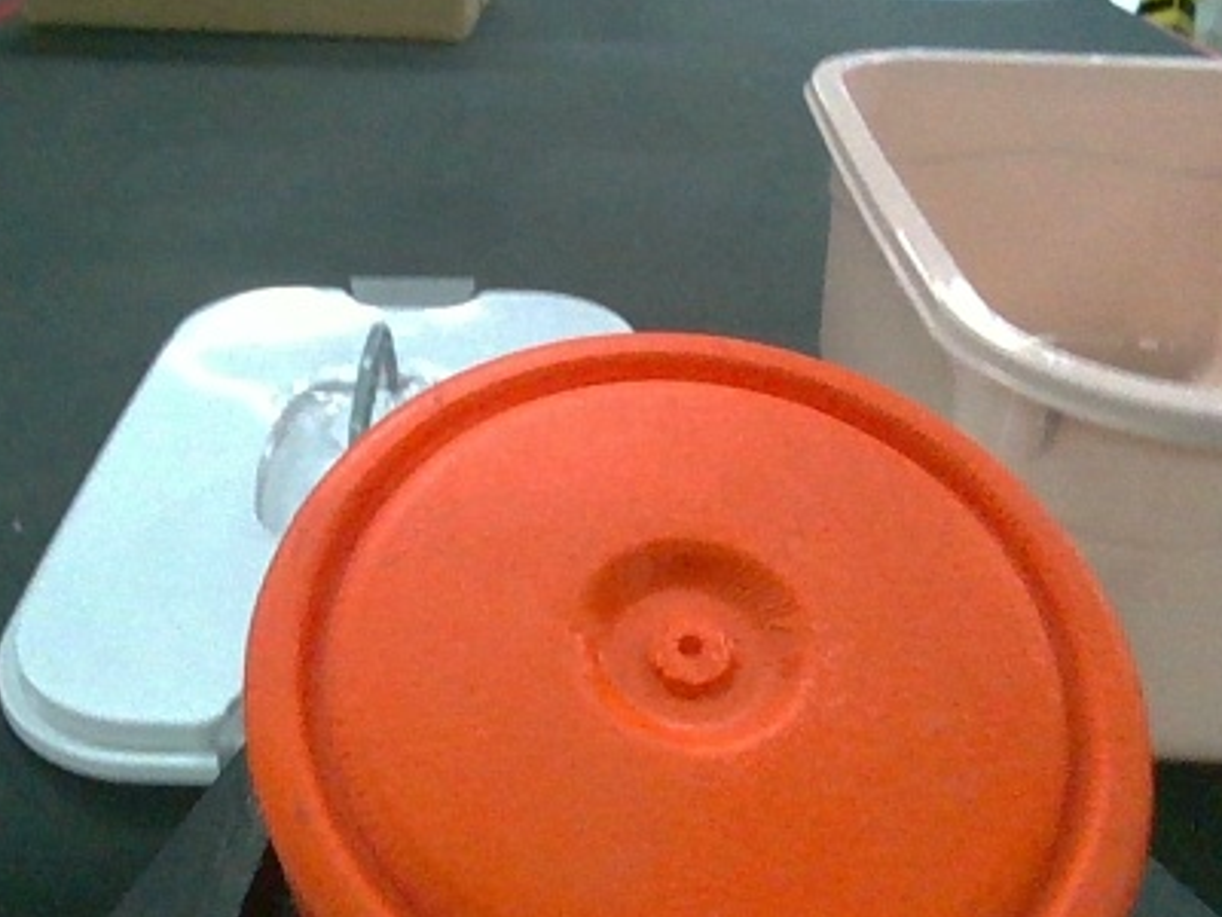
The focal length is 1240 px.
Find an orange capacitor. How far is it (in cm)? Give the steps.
Position in the image: (695, 725)
Edges: (245, 750), (1150, 750)
Size in the image = 1150 - 245 = 905 px
Real size ≈ 4.7 cm
Distance = focal length * real size / size in the image = 1240 * 4.7 / 905 = 6.4 cm
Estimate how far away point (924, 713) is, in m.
0.064
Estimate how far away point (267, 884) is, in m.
0.069
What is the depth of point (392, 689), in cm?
6.4
